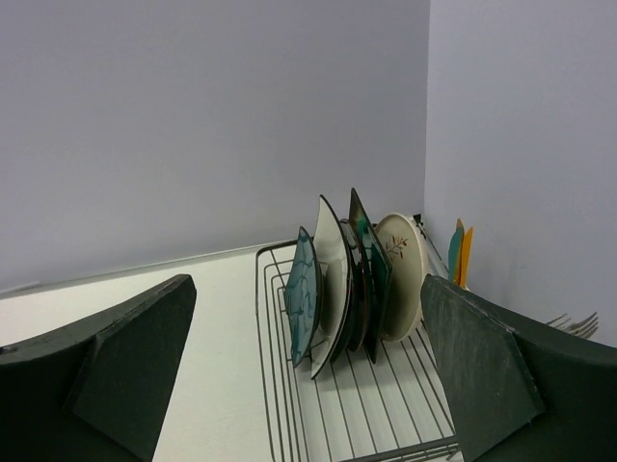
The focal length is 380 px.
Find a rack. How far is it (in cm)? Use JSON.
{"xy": [364, 411], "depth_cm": 54.1}
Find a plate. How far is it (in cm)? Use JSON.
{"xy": [403, 243], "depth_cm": 58.9}
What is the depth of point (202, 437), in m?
0.563
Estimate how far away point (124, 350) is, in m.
0.095
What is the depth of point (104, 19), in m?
0.620
